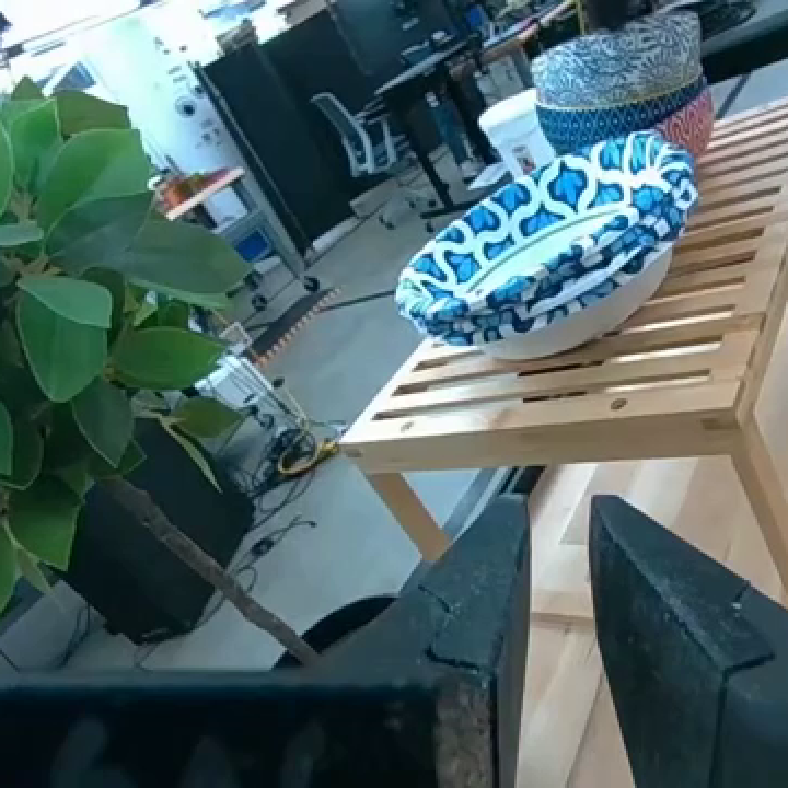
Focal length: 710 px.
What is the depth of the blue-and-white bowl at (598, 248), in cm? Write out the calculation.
Real span ≈ 16.0 cm
Edge pixels: (416, 328), (696, 188)
Apparent span = √((696 − 416)² + (328 − 188)²) = 313 px
Distance from the camera = focal length × real span ÷ apparent span = 710 × 16.0 ÷ 313 = 36.3 cm
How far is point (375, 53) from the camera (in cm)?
465.5
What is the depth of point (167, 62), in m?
5.178
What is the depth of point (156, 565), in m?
2.336
